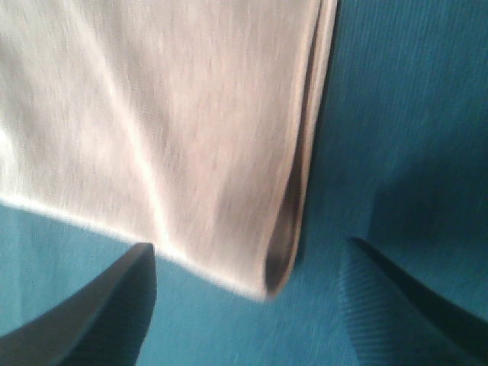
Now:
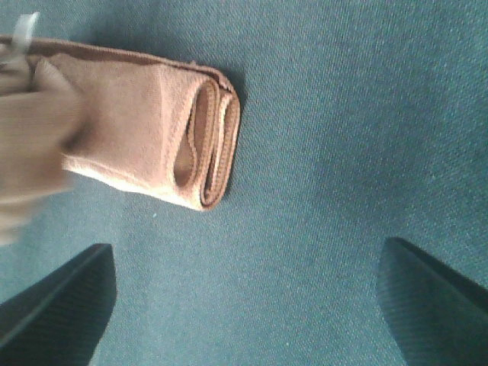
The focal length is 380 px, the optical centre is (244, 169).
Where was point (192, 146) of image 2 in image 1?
moved
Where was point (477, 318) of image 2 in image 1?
on the gripper
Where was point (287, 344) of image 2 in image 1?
out of view
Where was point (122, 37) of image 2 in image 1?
out of view
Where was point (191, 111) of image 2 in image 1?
moved
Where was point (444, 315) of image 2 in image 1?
on the gripper
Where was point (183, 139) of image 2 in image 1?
moved
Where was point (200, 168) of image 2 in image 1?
moved
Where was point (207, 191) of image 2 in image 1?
moved
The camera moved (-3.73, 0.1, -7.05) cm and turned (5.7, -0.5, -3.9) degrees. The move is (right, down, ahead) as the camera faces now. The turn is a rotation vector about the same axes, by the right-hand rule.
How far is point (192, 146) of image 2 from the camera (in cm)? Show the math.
Match in image 1: it moved, so can't triangulate
Depth ≈ 21.2 cm
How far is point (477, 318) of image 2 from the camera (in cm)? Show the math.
Match in image 1: it moves with the camera, so can't triangulate
Depth ≈ 7.5 cm
